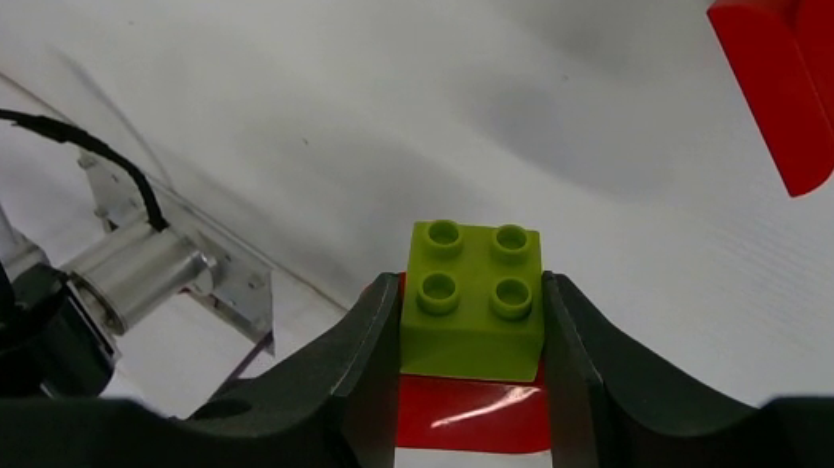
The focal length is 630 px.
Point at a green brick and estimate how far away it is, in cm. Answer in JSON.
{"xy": [471, 323], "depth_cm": 13.5}
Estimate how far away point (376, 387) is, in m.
0.096
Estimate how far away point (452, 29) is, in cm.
25.5
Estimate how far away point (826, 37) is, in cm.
15.6
